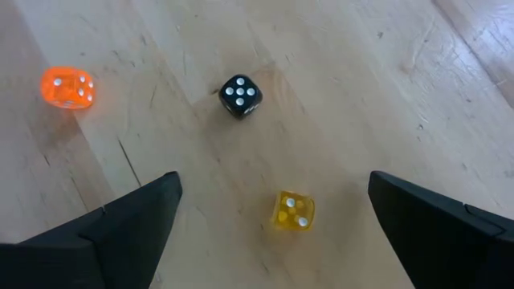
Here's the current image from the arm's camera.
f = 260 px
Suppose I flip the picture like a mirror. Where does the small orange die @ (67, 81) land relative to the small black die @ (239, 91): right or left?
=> right
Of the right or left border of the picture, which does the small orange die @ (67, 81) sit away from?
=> right
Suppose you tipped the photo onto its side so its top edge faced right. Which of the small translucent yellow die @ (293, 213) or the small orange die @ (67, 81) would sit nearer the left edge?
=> the small translucent yellow die
